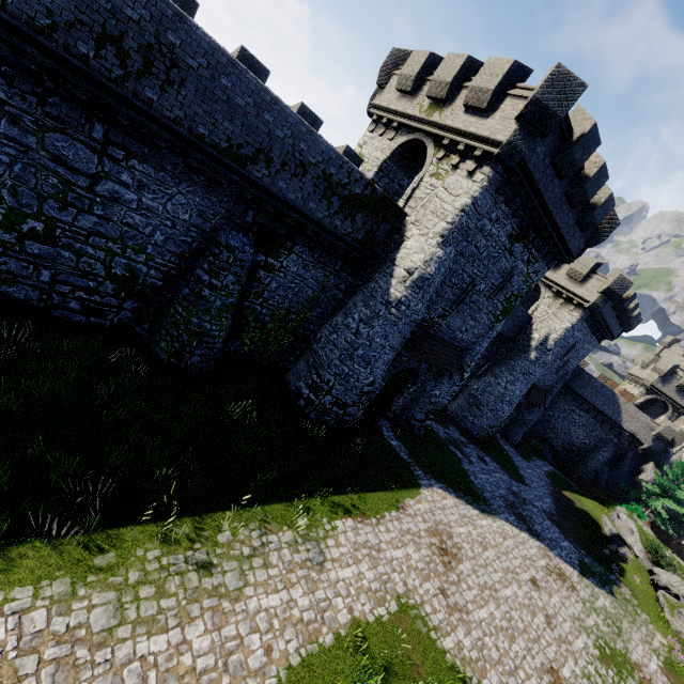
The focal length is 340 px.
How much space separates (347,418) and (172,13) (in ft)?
52.0

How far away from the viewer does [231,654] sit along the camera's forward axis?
7.23 meters

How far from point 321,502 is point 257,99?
13542mm

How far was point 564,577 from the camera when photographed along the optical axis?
18.6m

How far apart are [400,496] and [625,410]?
1480 inches

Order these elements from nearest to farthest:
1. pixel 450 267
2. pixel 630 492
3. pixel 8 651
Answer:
pixel 8 651 → pixel 450 267 → pixel 630 492

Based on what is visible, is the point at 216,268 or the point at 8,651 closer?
the point at 8,651

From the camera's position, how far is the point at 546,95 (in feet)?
39.6

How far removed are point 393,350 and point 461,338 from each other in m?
6.03

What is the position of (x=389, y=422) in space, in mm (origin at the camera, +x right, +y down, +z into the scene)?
(3009, 5106, 21641)

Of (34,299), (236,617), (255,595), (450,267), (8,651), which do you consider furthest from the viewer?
(450,267)

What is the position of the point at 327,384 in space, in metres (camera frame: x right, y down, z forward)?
(-0.70, 2.04, 16.55)

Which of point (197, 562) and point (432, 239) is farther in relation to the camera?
point (432, 239)

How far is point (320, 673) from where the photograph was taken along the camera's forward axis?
7.91 m

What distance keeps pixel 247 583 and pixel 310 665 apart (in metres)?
2.29

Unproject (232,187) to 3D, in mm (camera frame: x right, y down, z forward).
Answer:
(-3954, -5574, 12344)

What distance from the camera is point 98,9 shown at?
8.10 meters

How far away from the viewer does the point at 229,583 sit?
838 cm

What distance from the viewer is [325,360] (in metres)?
16.6

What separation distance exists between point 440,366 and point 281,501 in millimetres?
11789

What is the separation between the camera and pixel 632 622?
19062mm

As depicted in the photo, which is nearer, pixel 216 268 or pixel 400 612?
pixel 400 612

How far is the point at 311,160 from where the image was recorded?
12.6 m
